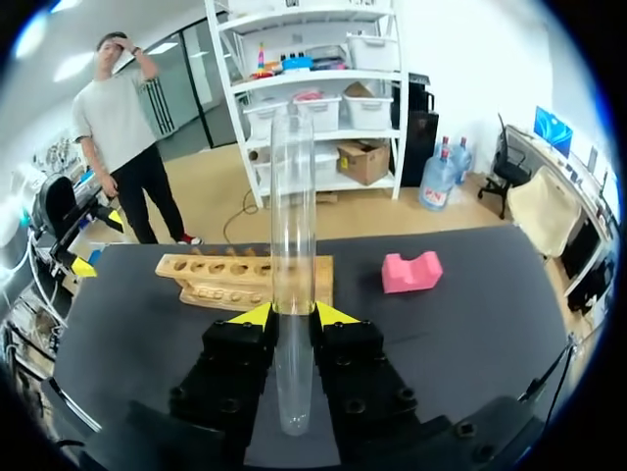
Query: Compute the depth of the pink block located at 411,271 in camera coordinates. Report lengths in centimeters. Tell me briefly.
Result: Close to 26.2 centimeters.
Query: Which sits in front relative to the camera, the rack located at 245,277 or point 413,226? Tell me briefly.
Result: The rack located at 245,277 sits closer.
Query: point 211,216 or point 283,235 nearer to camera
Tell me briefly.
Result: Point 283,235, by the look of it.
Query: Judging by depth only, is point 314,404 nearer to the viewer than point 177,349?
Result: Yep
Query: Judge whether point 388,250 lies more than 80 centimeters away from the camera.
Result: Nope
Query: I want to know how far point 214,148 is from the camera. Report lengths in centimeters. Tell me briefly.
Result: Depth: 310.1 centimeters.
